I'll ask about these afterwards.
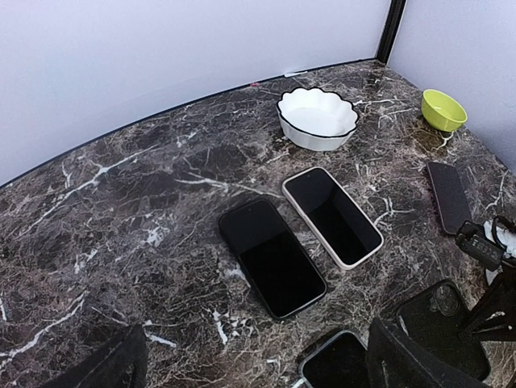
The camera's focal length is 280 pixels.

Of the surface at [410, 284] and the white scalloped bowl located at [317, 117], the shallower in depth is the surface at [410, 284].
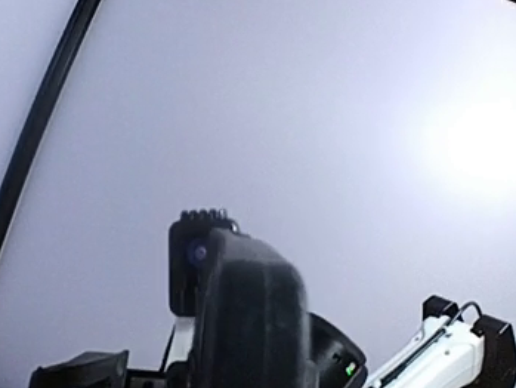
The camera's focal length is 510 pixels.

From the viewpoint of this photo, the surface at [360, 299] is 747 millimeters away.
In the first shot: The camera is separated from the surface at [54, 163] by 416 millimeters.
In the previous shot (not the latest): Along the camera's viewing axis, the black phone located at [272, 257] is 318 millimeters out.
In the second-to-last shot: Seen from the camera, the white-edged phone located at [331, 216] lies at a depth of 351 millimeters.
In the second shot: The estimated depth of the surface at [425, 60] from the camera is 775 millimeters.
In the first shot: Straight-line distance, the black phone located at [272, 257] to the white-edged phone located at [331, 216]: 97 millimeters.
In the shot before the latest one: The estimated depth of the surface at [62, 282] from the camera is 294 millimeters.
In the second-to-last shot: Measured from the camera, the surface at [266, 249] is 323 millimeters away.
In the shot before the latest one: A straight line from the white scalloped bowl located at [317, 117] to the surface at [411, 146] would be 192 millimeters long.
